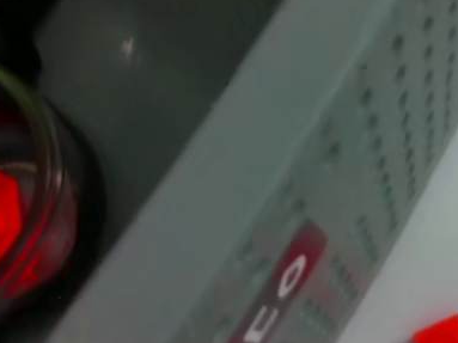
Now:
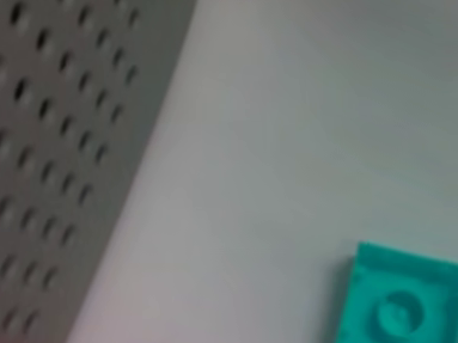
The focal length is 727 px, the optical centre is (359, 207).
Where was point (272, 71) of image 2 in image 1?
out of view
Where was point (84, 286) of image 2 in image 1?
[410, 216]
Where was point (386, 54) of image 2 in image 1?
out of view
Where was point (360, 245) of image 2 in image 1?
out of view
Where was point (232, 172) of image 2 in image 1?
out of view
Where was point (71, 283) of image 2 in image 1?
[409, 209]
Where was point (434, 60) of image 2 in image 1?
out of view
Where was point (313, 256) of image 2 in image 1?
out of view
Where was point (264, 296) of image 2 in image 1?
out of view
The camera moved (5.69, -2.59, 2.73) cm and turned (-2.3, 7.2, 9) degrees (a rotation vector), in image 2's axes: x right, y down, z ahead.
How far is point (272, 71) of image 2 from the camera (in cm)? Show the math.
Same point in image 1: out of view, so can't triangulate
Depth by eye ≈ 21.2 cm
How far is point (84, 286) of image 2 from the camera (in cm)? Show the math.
Same point in image 1: (410, 216)
Lens distortion: small
Without the rotation = (410, 216) rotated by (2.3, -7.2, -9) degrees = (317, 186)
Disparity in x = 317 − 84 = 233 px
Pixels from centre = 317 − 359 = -42 px
Depth = (focal length × move right − pixels from centre × move ahead) ÷ disparity = (727 × 5.69 − (-42) × 2.73) ÷ 233 = (4136.63 − (-114.66)) ÷ 233 = 4251.29 ÷ 233 = 18.2 cm
